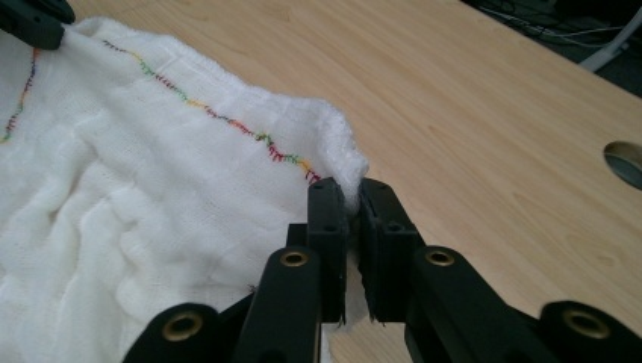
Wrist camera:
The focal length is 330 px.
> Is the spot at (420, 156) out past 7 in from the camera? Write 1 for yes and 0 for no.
1
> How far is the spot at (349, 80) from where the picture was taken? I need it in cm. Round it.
Approximately 27 cm
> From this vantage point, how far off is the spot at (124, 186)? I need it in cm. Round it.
Approximately 19 cm
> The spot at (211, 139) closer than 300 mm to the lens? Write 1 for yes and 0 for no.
1
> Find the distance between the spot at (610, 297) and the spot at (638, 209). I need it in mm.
Approximately 77 mm
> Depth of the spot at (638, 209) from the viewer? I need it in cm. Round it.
Approximately 22 cm
